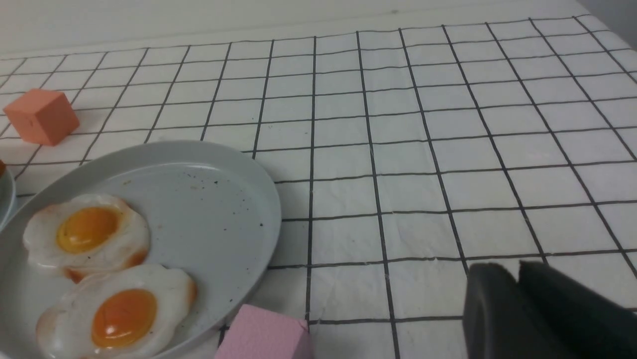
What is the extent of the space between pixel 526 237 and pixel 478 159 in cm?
7.8

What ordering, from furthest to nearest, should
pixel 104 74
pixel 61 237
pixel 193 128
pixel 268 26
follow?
pixel 268 26 → pixel 104 74 → pixel 193 128 → pixel 61 237

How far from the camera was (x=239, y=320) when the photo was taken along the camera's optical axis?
0.730ft

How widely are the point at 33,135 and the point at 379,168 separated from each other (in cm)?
30.2

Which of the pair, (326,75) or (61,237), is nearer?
(61,237)

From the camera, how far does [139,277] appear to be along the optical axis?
0.902 ft

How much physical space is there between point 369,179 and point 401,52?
198 millimetres

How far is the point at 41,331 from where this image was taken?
259mm

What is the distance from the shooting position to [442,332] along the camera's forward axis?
24.6cm

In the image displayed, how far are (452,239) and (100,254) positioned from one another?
227 millimetres

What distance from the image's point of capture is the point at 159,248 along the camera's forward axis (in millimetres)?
301

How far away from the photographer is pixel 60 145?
39.8cm

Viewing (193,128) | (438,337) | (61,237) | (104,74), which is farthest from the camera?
(104,74)

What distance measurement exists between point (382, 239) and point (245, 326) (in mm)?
113

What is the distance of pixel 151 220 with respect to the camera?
321mm

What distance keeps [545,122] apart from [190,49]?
37.9cm

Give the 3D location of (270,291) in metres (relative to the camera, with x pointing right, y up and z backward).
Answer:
(-0.035, -0.063, -0.273)

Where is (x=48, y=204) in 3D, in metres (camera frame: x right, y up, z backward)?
(-0.200, -0.012, -0.325)

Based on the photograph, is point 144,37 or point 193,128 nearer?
point 193,128

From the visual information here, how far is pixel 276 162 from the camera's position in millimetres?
360

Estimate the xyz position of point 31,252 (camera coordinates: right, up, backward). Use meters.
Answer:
(-0.195, -0.042, -0.297)

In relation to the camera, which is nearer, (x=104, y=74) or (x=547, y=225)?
(x=547, y=225)

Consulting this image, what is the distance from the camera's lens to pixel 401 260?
0.928 ft
